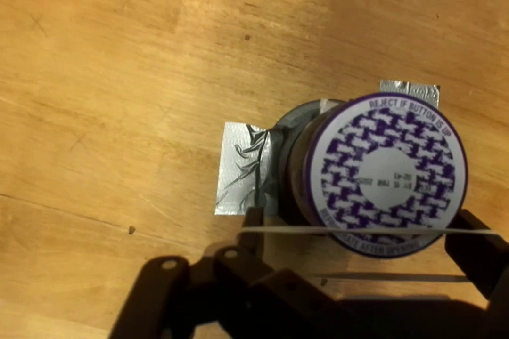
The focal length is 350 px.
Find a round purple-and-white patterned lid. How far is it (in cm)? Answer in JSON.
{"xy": [387, 168], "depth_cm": 13.0}
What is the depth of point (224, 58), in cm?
25.3
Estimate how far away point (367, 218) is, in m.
0.13
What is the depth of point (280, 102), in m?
0.26
